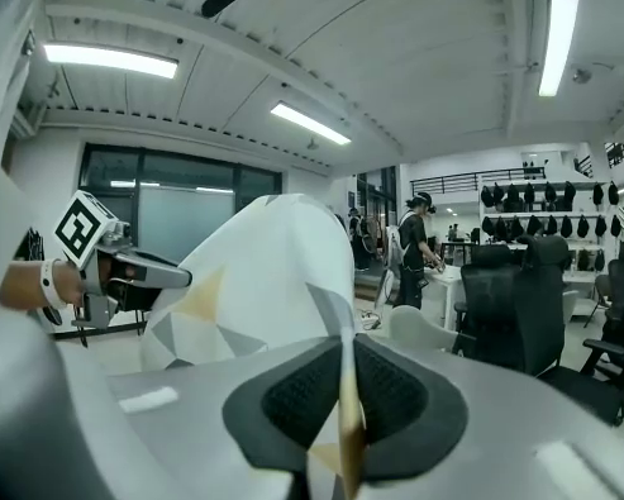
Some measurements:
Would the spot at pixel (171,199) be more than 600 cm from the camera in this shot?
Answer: no
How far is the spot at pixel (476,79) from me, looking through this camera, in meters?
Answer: It's 1.11 m away.
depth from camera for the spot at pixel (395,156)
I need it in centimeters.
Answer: 323 cm, roughly.
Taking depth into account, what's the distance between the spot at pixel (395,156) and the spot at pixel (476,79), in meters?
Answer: Around 2.13 m, point to point.
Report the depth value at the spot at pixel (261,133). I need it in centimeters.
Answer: 284 cm, roughly.
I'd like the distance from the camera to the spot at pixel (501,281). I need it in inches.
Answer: About 42 in from the camera.
